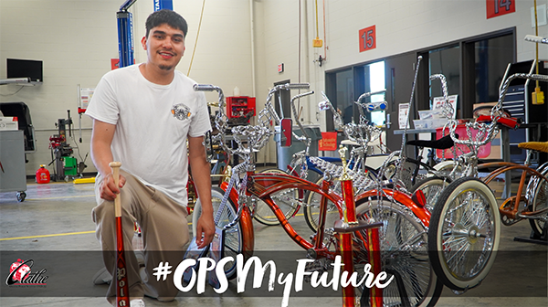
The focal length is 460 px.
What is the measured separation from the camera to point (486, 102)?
6.96m

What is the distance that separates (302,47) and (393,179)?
8.63m

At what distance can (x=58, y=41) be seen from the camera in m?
10.2

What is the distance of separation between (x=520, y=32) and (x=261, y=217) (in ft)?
14.2

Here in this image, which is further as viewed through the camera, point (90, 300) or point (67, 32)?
point (67, 32)

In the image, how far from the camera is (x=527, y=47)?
5.88m

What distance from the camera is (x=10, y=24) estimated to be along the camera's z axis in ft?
32.5

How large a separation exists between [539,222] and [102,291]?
282 cm

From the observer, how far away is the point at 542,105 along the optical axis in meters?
5.40

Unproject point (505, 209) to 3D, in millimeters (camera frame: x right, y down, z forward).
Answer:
(1447, 351, 2857)

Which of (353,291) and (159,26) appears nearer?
(353,291)

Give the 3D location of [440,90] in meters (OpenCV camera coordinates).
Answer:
(2.83, -1.06, 7.75)

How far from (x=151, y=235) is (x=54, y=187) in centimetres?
718

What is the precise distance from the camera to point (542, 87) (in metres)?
5.40

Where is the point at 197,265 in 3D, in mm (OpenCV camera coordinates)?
(-407, 598, 2443)

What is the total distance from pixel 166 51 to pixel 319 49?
27.6 ft

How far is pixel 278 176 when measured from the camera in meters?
2.19

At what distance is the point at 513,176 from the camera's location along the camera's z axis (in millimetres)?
6305

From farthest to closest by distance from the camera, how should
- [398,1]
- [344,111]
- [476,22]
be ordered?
[344,111], [398,1], [476,22]

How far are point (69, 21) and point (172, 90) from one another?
9749 millimetres

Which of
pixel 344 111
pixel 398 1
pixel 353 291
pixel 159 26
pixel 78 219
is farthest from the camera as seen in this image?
pixel 344 111

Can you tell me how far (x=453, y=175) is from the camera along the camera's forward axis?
2486 mm

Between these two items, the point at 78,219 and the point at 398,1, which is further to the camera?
the point at 398,1
